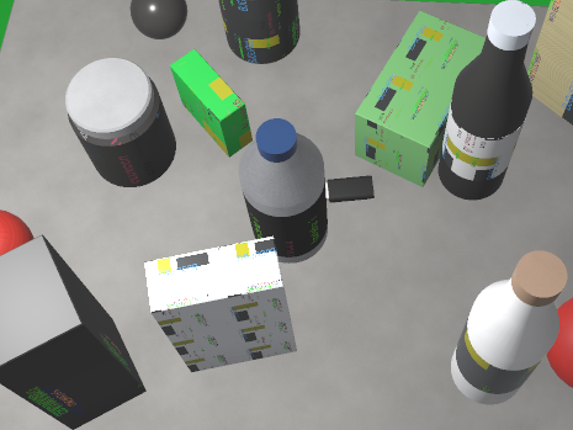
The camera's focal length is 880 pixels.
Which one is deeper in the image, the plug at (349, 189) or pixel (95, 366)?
the plug at (349, 189)
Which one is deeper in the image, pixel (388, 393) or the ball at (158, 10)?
the ball at (158, 10)
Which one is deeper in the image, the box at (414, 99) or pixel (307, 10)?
pixel (307, 10)
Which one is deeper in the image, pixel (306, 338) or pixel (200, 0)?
pixel (200, 0)
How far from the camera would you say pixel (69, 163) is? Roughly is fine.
33 inches
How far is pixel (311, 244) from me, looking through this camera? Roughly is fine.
30 inches
